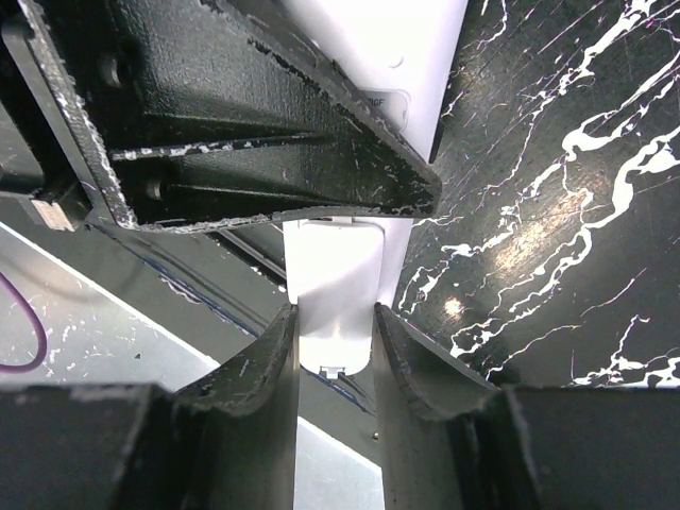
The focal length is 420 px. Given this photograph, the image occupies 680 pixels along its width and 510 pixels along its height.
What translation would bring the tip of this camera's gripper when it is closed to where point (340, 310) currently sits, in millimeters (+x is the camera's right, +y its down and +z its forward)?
(1, -2, -7)

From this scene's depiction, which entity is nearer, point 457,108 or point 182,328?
point 457,108

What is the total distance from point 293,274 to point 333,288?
14 millimetres

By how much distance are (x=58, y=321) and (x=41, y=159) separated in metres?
0.41

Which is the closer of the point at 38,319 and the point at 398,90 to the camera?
the point at 398,90

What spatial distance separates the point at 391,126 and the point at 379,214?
2.4 centimetres

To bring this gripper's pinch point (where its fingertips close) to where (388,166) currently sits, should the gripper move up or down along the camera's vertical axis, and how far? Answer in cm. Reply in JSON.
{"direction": "up", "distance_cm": 4.2}

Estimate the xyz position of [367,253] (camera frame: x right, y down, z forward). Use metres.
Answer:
(0.007, -0.002, 0.131)

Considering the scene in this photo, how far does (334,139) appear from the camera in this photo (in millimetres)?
99

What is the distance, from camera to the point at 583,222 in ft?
0.91

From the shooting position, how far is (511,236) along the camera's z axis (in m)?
0.29

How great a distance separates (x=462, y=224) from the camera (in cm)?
29.4

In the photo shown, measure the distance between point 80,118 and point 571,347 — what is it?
1.147 ft

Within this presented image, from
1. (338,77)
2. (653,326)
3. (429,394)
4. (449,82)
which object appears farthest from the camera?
(653,326)

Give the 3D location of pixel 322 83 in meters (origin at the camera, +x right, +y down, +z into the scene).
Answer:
(-0.005, -0.037, 0.086)

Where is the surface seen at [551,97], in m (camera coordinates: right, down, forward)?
(0.124, -0.097, 0.245)

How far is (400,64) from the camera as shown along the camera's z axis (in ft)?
0.30

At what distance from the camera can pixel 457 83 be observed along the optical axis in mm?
252

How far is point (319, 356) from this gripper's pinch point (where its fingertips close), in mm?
17

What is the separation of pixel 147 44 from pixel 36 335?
47.4 centimetres

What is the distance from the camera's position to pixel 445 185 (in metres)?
0.28

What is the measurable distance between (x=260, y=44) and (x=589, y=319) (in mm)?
318

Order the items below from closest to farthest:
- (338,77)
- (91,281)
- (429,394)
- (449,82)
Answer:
(429,394), (338,77), (449,82), (91,281)

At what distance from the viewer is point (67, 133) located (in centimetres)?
8.5

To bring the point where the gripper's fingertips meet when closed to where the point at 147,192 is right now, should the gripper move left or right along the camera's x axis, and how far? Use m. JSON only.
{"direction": "left", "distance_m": 0.048}

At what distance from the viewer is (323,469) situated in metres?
0.46
